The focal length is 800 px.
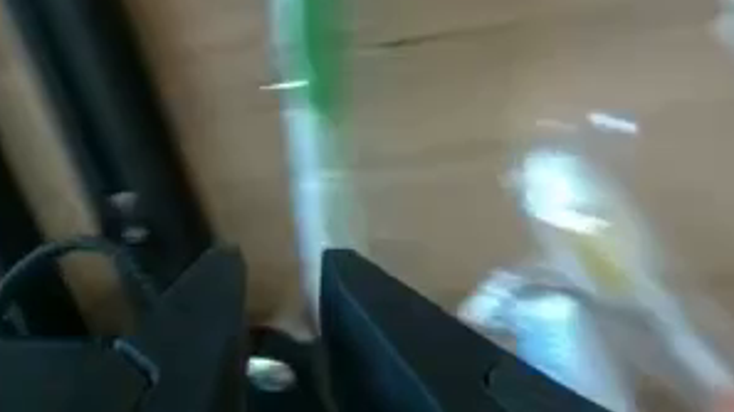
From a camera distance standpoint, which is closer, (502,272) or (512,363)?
(512,363)

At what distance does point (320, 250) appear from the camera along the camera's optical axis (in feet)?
0.64

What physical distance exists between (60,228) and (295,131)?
6.8cm

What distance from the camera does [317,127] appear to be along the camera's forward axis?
0.18m

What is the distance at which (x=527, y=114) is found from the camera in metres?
0.17

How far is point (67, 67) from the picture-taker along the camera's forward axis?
0.576 ft

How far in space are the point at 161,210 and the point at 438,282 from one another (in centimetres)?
6.8

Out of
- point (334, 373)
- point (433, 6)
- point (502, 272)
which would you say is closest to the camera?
point (334, 373)

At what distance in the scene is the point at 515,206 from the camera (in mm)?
179

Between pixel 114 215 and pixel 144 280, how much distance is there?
1.8cm

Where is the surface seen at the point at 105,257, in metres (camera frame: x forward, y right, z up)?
(0.198, -0.067, -0.014)

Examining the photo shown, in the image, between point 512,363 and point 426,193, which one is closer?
point 512,363

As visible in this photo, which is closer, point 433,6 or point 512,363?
point 512,363

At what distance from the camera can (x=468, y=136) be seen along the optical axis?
6.92 inches

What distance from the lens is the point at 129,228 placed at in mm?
194

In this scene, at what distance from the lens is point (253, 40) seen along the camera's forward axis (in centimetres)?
17.2

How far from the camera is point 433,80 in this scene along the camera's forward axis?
0.17m

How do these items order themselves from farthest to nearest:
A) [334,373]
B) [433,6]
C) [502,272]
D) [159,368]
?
[502,272] → [433,6] → [334,373] → [159,368]

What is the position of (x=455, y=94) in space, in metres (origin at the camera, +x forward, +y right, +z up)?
(0.172, 0.018, 0.023)

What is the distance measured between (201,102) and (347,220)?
0.04m

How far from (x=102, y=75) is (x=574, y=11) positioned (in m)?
0.10

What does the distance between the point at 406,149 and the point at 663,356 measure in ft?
0.23

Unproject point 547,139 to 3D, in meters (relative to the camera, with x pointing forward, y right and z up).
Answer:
(0.171, 0.035, 0.014)
